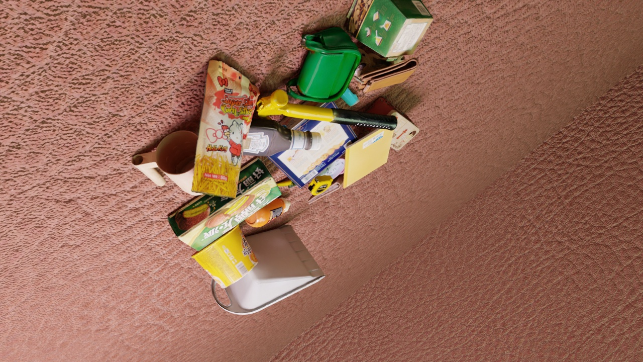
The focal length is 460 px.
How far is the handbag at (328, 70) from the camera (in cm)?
84.4
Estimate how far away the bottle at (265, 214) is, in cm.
118.8
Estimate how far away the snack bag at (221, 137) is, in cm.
75.7
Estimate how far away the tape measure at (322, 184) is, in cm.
112.8
